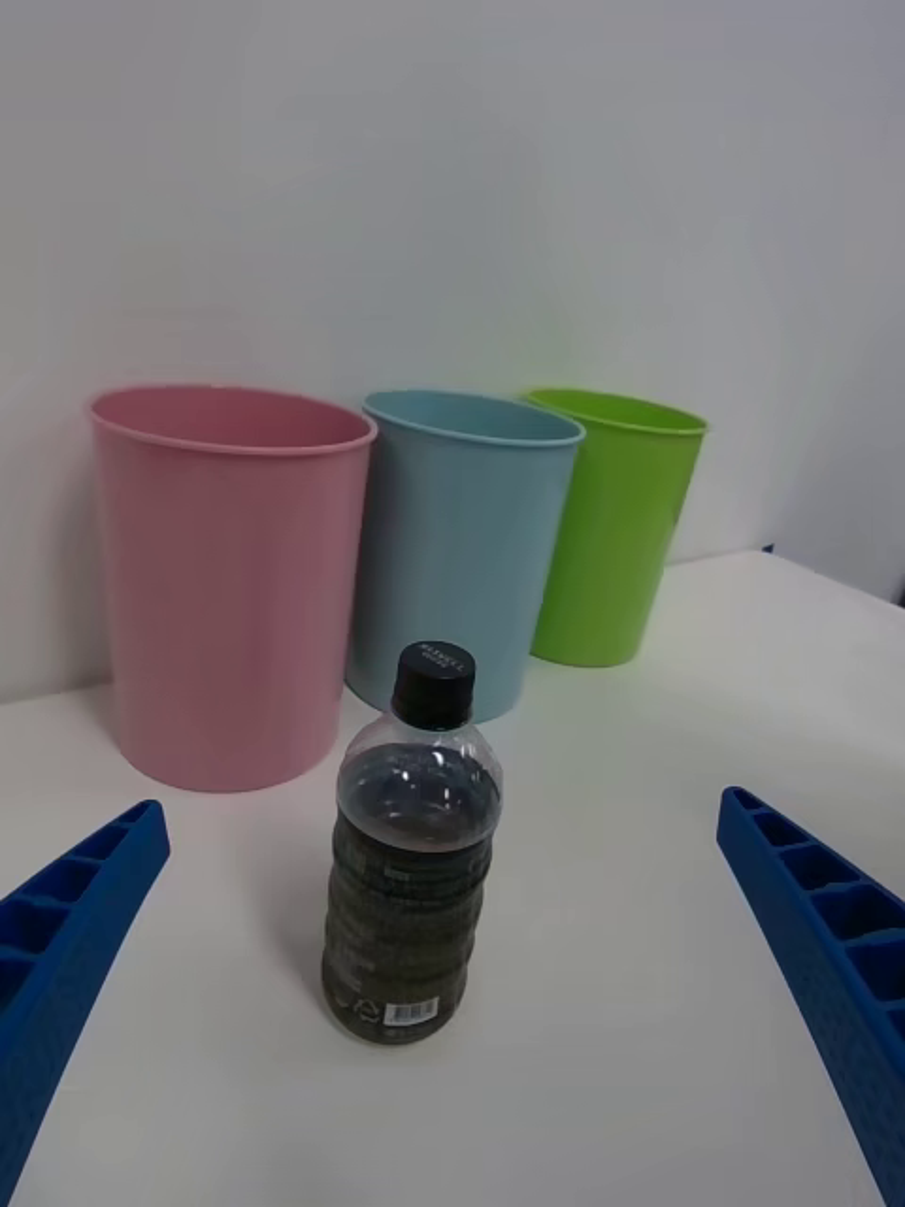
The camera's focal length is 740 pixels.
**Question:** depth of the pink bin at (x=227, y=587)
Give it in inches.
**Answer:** Relative to the camera, the pink bin at (x=227, y=587) sits at a depth of 16.1 in.

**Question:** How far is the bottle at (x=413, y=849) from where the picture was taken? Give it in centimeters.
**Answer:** Looking through the camera, the bottle at (x=413, y=849) is about 28.2 cm away.

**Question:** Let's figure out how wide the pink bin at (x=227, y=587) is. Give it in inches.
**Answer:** The width of the pink bin at (x=227, y=587) is 5.8 in.

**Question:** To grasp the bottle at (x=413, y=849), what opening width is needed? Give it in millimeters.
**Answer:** The width of the bottle at (x=413, y=849) is 65 mm.

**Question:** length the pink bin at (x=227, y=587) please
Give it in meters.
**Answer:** The span of the pink bin at (x=227, y=587) along its longest direction is 0.269 m.

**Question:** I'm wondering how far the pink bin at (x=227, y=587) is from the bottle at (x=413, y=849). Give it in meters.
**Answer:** The vector from the bottle at (x=413, y=849) to the pink bin at (x=227, y=587) has a length of 0.197 m.

